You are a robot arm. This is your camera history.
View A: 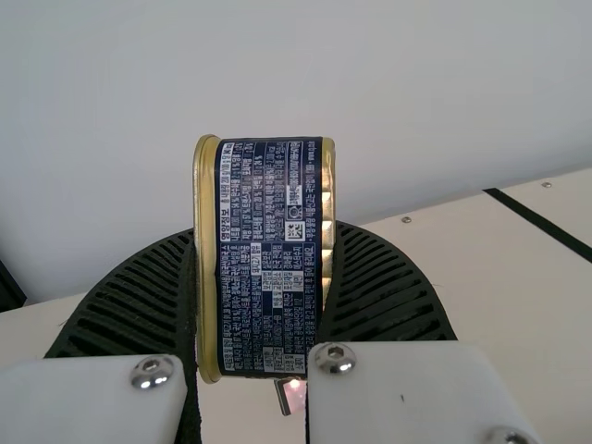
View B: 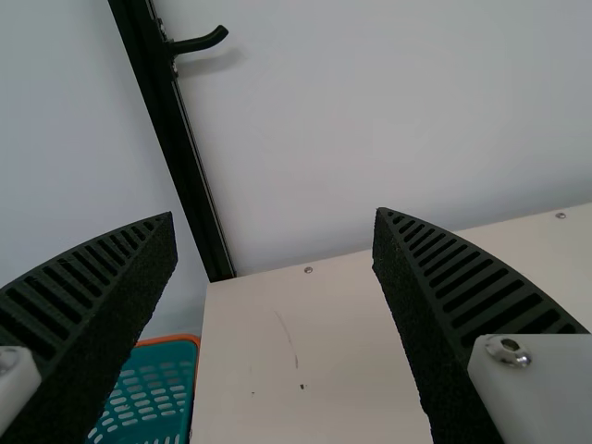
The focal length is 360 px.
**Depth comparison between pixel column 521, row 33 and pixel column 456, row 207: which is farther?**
pixel column 456, row 207

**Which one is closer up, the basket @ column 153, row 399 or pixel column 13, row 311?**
pixel column 13, row 311

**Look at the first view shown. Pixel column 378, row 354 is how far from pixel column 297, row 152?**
6.6cm

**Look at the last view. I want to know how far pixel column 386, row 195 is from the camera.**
60.9cm

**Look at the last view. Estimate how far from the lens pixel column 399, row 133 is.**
55.8cm

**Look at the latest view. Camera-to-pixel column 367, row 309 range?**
50.0cm

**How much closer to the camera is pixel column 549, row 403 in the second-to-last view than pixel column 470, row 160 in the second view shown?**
28.5cm

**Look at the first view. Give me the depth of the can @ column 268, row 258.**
11.3cm

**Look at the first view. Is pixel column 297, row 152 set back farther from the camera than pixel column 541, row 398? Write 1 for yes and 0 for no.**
0

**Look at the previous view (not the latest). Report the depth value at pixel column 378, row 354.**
6.7cm

